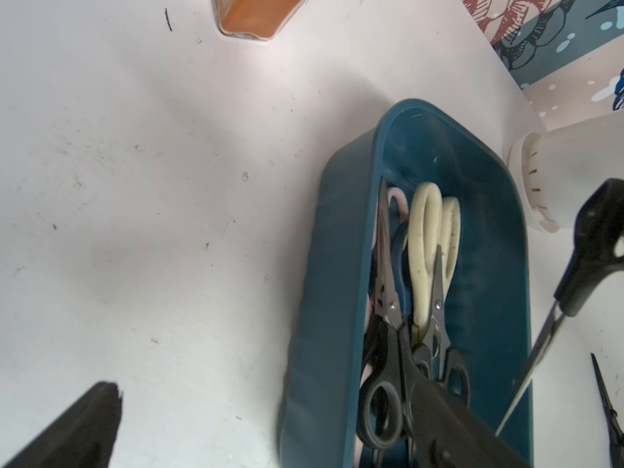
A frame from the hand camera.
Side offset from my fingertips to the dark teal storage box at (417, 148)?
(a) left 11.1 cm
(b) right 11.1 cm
(b)
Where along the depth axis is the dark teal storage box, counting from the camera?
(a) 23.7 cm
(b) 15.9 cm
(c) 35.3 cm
(a)
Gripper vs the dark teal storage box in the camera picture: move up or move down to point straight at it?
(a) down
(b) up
(b)
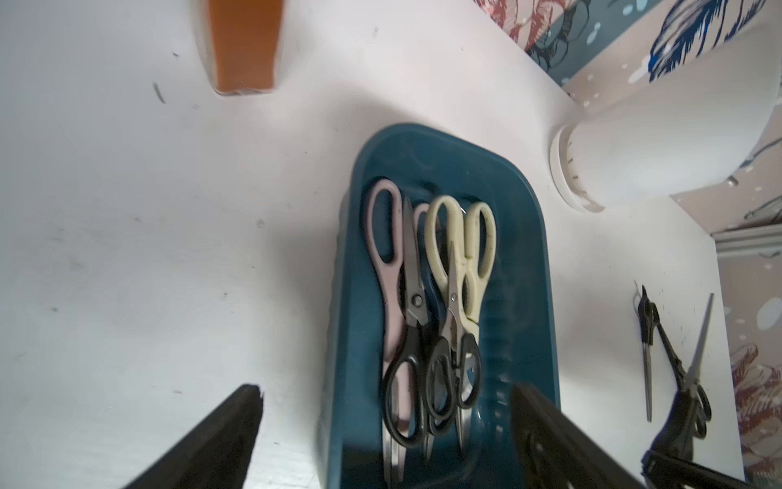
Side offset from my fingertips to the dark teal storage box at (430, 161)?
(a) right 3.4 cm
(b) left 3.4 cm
(a)
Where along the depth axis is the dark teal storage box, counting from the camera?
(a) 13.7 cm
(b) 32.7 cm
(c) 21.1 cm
(c)
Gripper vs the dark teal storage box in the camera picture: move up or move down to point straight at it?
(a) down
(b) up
(b)
